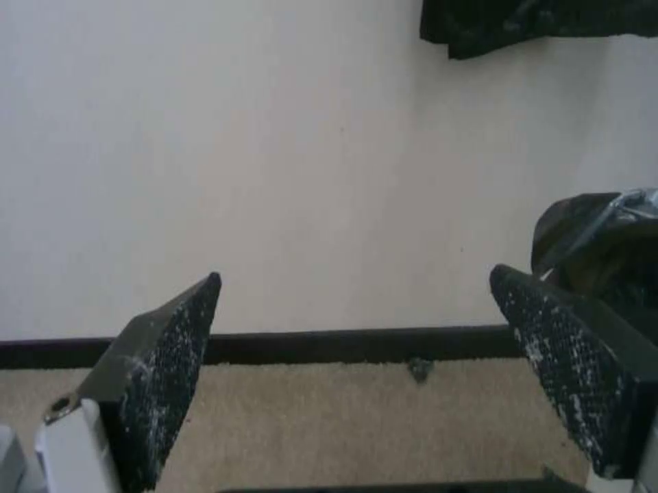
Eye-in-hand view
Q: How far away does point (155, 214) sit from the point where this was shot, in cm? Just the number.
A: 55.9
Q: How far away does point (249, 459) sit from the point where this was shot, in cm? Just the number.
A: 51.2
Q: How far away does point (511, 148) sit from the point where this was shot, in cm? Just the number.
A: 50.1
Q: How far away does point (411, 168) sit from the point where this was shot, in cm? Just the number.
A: 51.8
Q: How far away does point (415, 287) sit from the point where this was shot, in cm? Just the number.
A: 59.3
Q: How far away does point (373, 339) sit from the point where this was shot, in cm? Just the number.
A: 62.6
